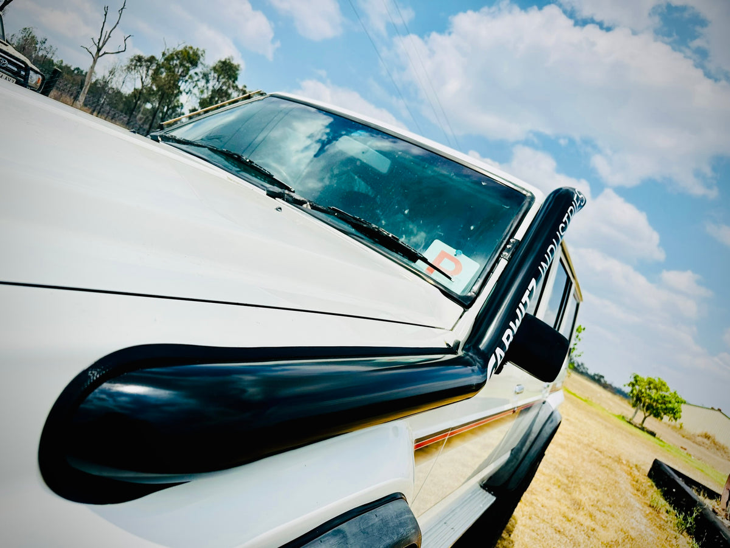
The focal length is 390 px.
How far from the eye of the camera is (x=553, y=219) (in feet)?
4.72

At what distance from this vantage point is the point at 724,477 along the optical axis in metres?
22.1

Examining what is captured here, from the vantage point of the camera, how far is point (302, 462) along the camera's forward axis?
2.32 feet

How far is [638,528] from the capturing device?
5.59 metres

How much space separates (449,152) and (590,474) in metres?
7.93

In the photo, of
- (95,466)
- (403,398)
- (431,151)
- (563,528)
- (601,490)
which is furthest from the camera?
(601,490)

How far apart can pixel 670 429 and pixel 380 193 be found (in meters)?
53.3

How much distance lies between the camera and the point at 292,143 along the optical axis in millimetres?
2035

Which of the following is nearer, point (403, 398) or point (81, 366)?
point (81, 366)

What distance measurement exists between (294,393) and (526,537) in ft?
14.6

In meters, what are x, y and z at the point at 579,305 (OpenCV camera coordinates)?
(2.42, 0.35, 4.44)

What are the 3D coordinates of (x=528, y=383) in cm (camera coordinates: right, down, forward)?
(107, 72, 257)

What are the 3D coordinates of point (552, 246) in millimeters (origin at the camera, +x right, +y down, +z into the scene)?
(679, -99, 1424)

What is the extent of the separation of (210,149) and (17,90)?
2.59ft

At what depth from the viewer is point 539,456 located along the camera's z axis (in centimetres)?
320

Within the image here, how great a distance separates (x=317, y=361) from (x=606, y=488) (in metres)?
8.41

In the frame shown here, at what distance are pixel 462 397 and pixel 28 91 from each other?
1.69 meters

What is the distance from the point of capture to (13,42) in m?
6.51

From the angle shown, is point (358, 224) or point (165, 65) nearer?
point (358, 224)

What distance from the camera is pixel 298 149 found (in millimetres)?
2000

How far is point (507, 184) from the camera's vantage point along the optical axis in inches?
78.5

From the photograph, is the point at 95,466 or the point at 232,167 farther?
the point at 232,167

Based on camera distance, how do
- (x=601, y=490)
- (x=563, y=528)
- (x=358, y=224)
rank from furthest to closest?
1. (x=601, y=490)
2. (x=563, y=528)
3. (x=358, y=224)
